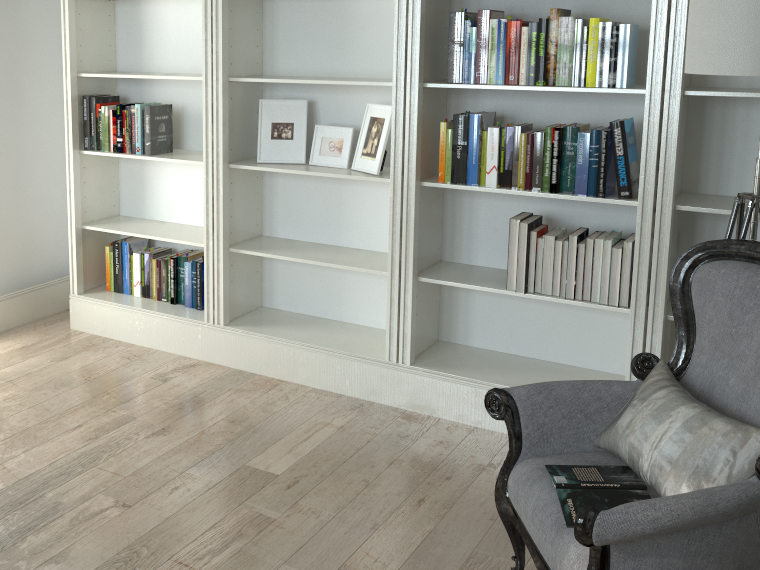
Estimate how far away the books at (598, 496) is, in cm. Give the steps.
Endpoints: (558, 496), (651, 496)
Physical span ~ 23.7 cm
Apparent span = 651 - 558 = 93 px
Focal length ~ 890 px
Distance = focal length * physical span / apparent span = 890 * 23.7 / 93 = 226.8 cm
